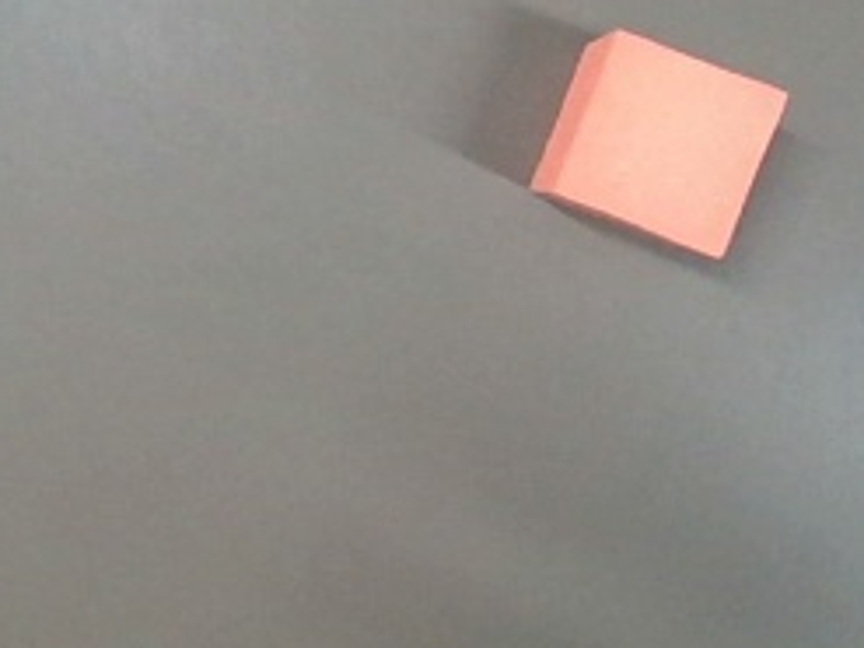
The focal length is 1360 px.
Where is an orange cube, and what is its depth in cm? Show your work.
Location: (662, 138)
Edge pixels: (629, 223), (691, 56)
Span in pixels = sqrt((691 - 629)**2 + (223 - 56)**2) = 178 px
True span ~ 5.9 cm
Depth = focal length * true span / span in pixels = 1360 * 5.9 / 178 = 45.1 cm
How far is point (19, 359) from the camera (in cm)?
52.2
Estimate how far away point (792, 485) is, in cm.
52.1
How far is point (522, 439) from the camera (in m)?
0.521
